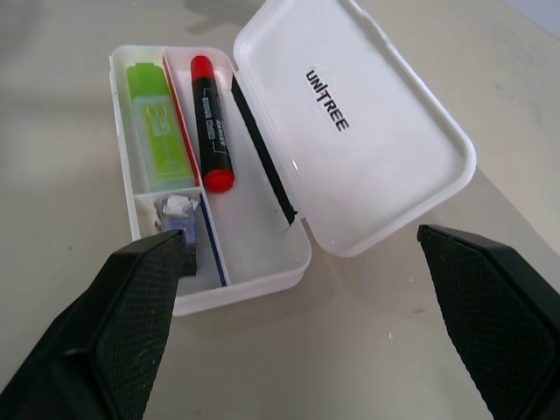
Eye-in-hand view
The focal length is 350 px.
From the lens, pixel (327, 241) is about 7.3 in away.
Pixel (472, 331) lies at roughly 3.0 in from the camera.
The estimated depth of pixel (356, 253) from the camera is 6.9 in.
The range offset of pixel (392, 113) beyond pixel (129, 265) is 4.0 in.
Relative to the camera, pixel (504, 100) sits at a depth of 15.8 in.
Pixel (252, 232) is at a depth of 7.9 in.
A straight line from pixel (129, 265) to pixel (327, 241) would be 5.1 in long.
